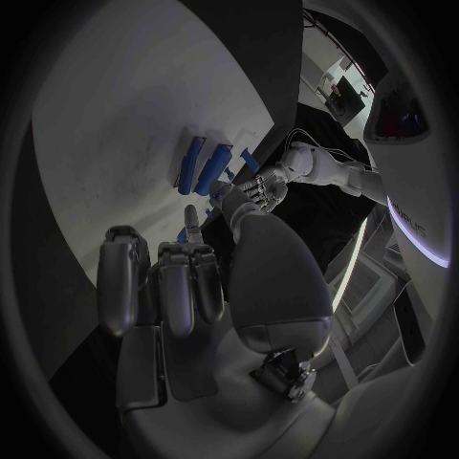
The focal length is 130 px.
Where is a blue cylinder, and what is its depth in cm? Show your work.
Position in the image: (214, 167)
Opposite edges: (205, 165), (220, 174)
Size in the image = sqrt((220 - 205)^2 + (174 - 165)^2) = 17 px
Actual size: about 2.0 cm
Distance from the camera = focal length * actual size / size in the image = 130 * 2.0 / 17 = 15.3 cm
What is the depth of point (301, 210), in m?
1.014
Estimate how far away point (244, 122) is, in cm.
17.2
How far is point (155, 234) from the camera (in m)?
0.183
